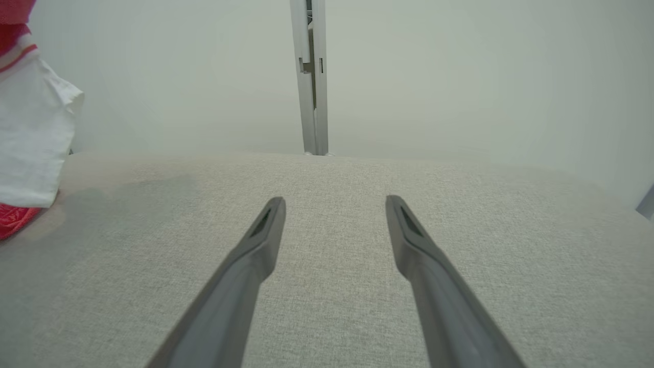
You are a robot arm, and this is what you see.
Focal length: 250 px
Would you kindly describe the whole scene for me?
Two grey gripper fingers reach in over a mostly empty, light grey textured surface. A slotted metal post stands at the far edge in front of a plain pale background. On the left, some white and red fabric-like material hangs into view, with something red beneath it.
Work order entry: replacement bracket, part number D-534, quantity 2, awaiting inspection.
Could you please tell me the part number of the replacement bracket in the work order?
The replacement bracket's part number is D-534.
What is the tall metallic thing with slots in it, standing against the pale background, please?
An upright metal post
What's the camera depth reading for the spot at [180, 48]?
69.0 centimetres
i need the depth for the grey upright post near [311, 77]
68.3 centimetres
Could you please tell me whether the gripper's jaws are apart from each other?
Yes, they are apart.
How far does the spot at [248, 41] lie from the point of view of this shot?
65.5 centimetres
